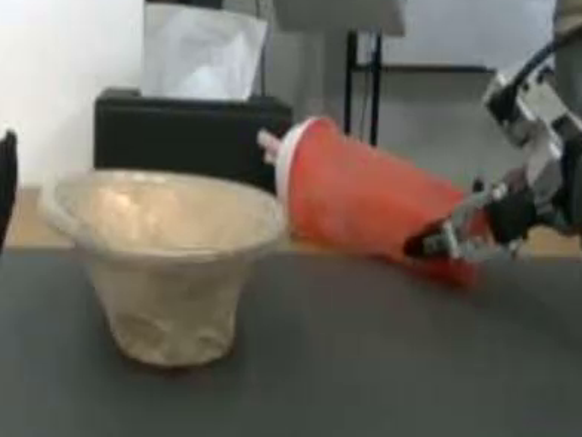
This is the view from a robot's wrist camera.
### please estimate depth for the red cup at [357, 199]
Round it. Not visible? Then just say none.
63 cm.

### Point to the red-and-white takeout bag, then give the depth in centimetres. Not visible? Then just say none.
none

### Please tell me the depth of point [95, 188] as seen from the camera. Round it.
51 cm.

### Work out how far point [193, 428] is from the tan dome-shaped bowl at [167, 262]. Round it. Not visible? Then just say none.
7 cm.

